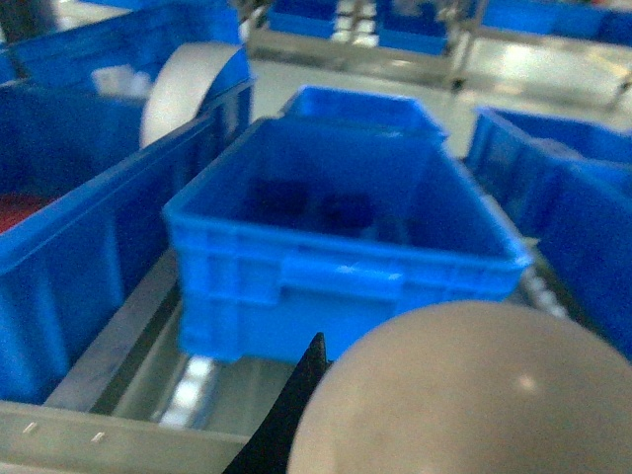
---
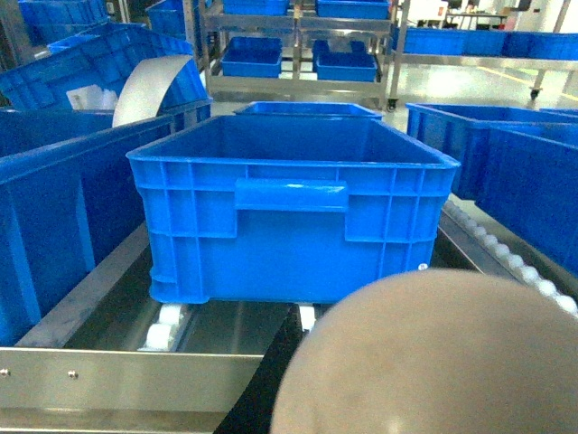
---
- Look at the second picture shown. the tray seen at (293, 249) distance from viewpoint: 374mm
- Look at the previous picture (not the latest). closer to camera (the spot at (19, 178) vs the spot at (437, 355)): the spot at (437, 355)
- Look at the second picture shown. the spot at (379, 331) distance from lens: 74mm
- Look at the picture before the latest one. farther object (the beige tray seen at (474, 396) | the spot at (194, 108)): the spot at (194, 108)
